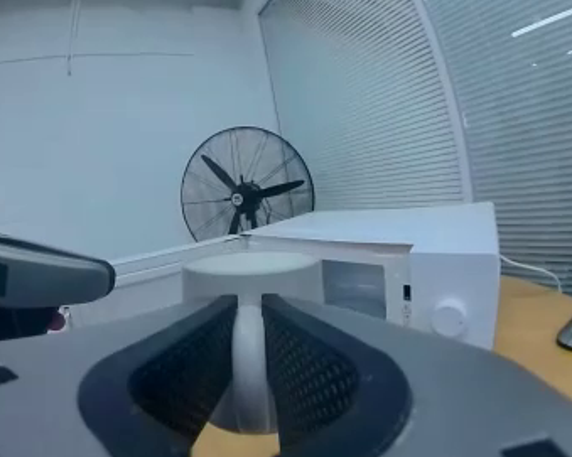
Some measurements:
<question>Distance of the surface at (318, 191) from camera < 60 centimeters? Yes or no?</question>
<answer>No</answer>
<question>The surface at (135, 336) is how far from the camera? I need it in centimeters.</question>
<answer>~6.6 centimeters</answer>
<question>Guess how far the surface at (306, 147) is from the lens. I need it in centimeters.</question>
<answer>~141.6 centimeters</answer>
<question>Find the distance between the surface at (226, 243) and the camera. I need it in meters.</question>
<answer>~0.507 meters</answer>
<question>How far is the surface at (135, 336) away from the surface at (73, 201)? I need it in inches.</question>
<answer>~67.4 inches</answer>
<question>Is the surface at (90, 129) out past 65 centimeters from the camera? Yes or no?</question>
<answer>Yes</answer>
